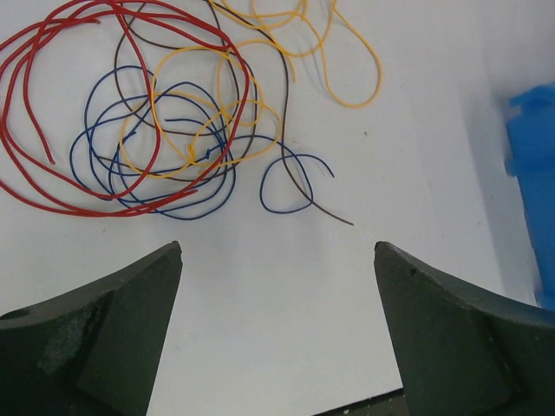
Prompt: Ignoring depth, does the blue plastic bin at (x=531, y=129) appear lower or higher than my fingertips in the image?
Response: higher

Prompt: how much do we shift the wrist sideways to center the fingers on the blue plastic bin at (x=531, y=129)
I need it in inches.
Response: 9.2 inches right

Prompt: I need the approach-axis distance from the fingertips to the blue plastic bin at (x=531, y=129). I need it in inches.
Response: approx. 6.7 inches

